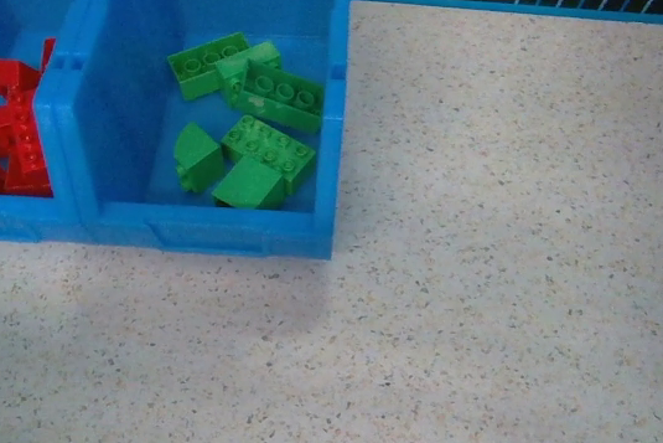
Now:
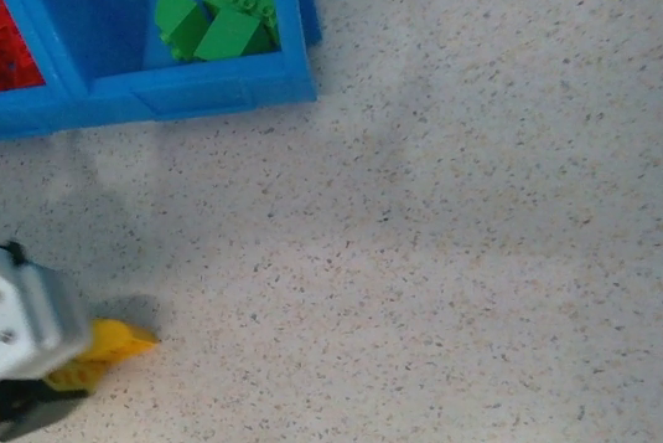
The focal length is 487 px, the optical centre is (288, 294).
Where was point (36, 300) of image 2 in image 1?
out of view
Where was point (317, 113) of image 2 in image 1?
[324, 267]
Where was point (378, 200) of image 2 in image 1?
[380, 363]
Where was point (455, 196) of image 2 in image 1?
[454, 369]
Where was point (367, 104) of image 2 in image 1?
[372, 267]
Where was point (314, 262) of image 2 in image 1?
[312, 420]
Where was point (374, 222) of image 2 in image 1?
[376, 386]
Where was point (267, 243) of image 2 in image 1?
[263, 394]
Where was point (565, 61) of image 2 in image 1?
[548, 258]
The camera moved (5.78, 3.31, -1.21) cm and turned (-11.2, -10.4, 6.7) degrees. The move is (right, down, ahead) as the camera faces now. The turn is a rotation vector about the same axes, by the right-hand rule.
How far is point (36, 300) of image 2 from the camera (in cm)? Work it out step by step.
Match in image 1: out of view, so can't triangulate
Depth ≈ 21.2 cm
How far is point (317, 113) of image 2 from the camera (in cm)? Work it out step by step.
Match in image 1: (324, 267)
Lens distortion: small
With the camera's turn undone = (324, 267) rotated by (11.2, 10.4, -6.7) degrees = (408, 157)
Disparity in x = 408 - 317 = 91 px
Pixels from centre = 408 - 288 = 120 px
Depth = (focal length · move right - pixels from centre · move ahead) / disparity = (487 · 5.78 - 120 · (-1.21)) / 91 = (2814.86 - (-145.2)) / 91 = 2960.06 / 91 = 32.5 cm
